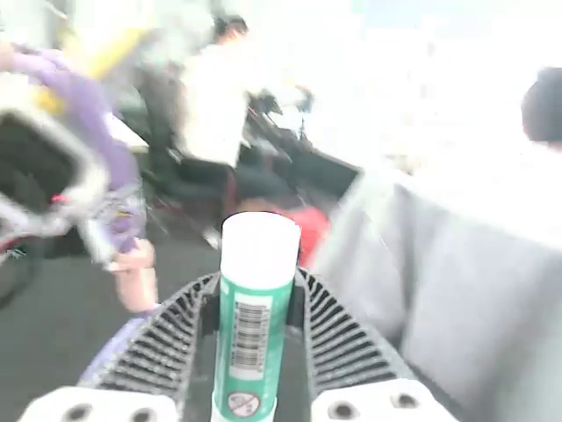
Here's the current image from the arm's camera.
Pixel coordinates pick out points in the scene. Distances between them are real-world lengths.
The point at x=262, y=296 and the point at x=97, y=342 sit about 0.450 metres from each other.
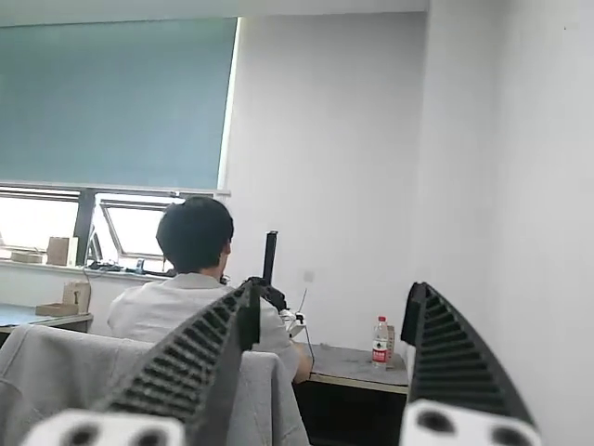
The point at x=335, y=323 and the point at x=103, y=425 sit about 1.852 metres from each other.
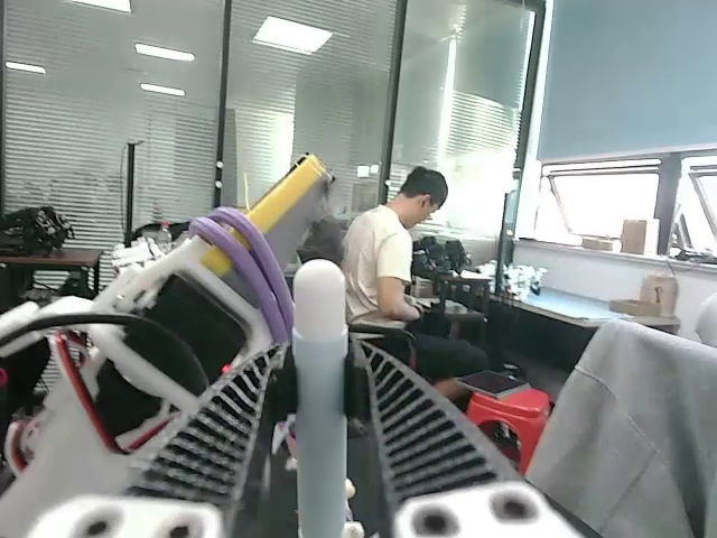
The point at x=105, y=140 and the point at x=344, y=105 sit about 1.200 metres from each other.
